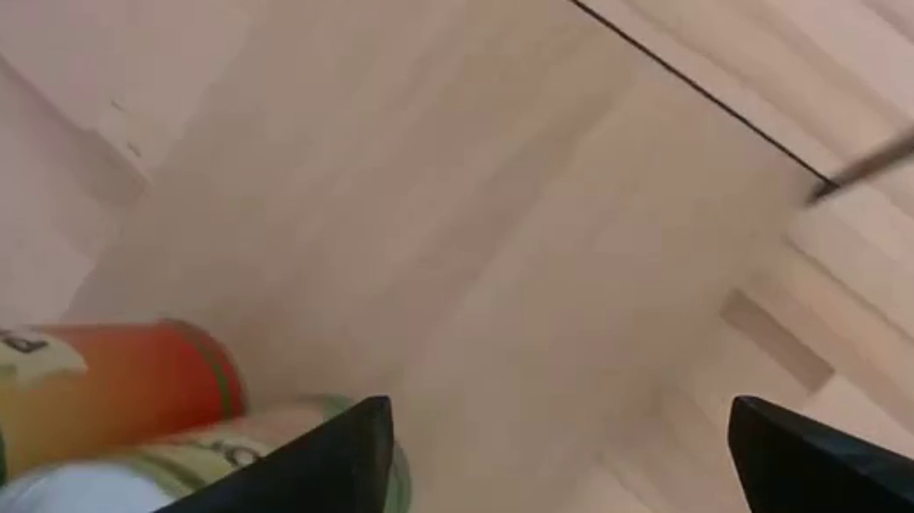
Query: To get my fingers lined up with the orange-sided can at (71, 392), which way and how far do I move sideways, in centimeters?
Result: left: 13.4
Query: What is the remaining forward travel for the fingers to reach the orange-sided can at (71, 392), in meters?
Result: 0.045
